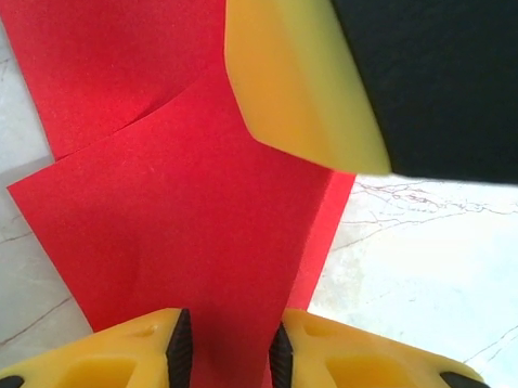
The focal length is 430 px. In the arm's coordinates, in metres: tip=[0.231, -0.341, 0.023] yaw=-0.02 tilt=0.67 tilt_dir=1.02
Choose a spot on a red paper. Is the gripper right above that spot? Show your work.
Red paper: at (178, 211)
Going straight down, the gripper lands at: (229, 330)
Offset right in the image ≈ -0.011 m
Offset up in the image ≈ 0.026 m
Image right, in the arm's axes = (cos(yaw), sin(yaw)) = (cos(-0.02), sin(-0.02)) = (1.000, -0.020)
Image up, in the arm's axes = (-sin(yaw), cos(yaw)) = (0.020, 1.000)
Move = offset right × image right + offset up × image up = -0.011 × (1.000, -0.020) + 0.026 × (0.020, 1.000) = (-0.010, 0.026) m
Goal = tip + move = (0.231, -0.341) + (-0.010, 0.026) = (0.221, -0.315) m
Distance to move = √((-0.010)² + 0.026²) = 0.028 m
Lined up (within 0.02 m)? 0.028 ≥ 0.02, so no
